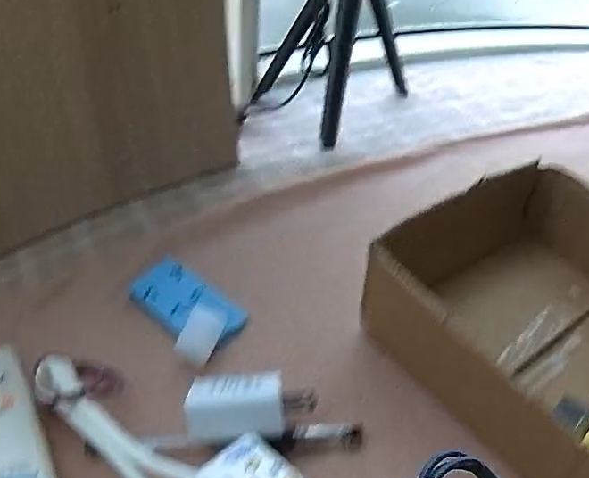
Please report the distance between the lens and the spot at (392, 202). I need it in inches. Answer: 15.6 in
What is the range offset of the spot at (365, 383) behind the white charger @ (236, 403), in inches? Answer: 1.7 in
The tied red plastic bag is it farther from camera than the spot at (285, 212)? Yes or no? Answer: Not in view
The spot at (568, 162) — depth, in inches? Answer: 17.9 in
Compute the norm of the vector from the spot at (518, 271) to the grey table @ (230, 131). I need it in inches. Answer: No grey table in this image
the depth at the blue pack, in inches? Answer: 12.8 in
